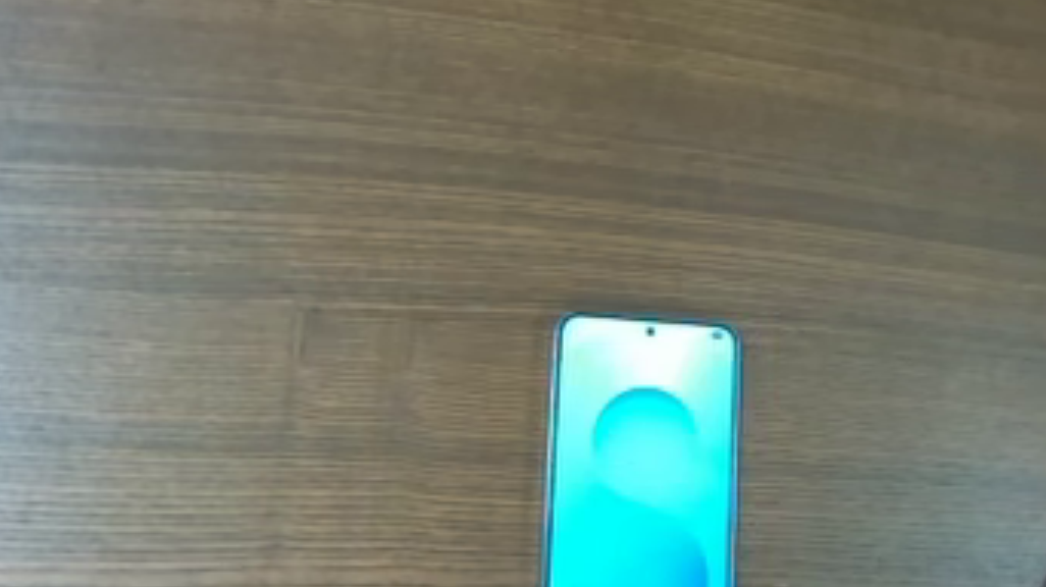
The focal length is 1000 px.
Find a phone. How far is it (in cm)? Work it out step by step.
Position in the image: (643, 490)
Edges: (544, 519), (734, 527)
Span in pixels = sqrt((734 - 544)^2 + (527 - 519)^2) = 190 px
Actual span ≈ 7.0 cm
Depth = focal length * actual span / span in pixels = 1000 * 7.0 / 190 = 36.8 cm
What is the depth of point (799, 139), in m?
0.407
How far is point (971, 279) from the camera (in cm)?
42.1
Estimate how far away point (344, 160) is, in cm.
35.4
